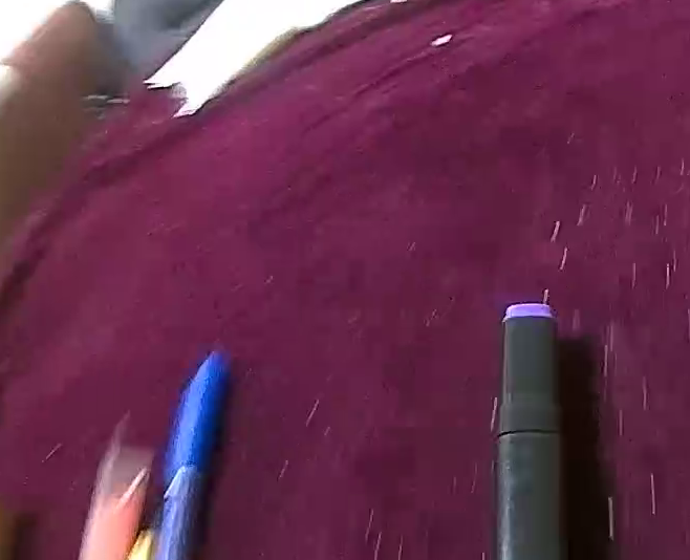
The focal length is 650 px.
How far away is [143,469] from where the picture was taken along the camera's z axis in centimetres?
20.1

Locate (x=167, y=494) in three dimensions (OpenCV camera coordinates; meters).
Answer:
(-0.058, 0.062, 0.190)

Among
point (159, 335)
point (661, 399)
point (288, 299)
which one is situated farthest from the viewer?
point (159, 335)

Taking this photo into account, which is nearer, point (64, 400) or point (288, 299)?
point (288, 299)

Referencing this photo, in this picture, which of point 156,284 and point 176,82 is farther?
point 176,82

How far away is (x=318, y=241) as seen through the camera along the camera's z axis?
24.4 cm

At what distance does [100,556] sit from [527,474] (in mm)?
135

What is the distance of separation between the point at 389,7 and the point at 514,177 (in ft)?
0.79

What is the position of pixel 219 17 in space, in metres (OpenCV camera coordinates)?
(-0.142, -0.275, 0.627)

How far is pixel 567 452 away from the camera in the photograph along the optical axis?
132 mm

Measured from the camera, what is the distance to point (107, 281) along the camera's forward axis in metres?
0.35

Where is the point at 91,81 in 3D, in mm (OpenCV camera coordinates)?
(-726, -584, 1661)

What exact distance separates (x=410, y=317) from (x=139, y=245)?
0.21 meters

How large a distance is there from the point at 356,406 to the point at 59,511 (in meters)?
0.15

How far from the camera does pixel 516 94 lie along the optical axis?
245 mm

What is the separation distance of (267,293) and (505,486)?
13.8 cm

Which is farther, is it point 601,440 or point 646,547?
point 601,440

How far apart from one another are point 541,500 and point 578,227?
9.0 centimetres

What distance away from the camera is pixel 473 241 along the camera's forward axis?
0.20 m

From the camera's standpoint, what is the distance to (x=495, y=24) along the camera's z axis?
30.3cm

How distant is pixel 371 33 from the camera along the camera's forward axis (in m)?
0.38

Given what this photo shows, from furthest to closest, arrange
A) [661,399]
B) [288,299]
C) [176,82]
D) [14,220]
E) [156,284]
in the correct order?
[14,220], [176,82], [156,284], [288,299], [661,399]

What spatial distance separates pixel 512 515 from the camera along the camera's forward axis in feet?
0.38
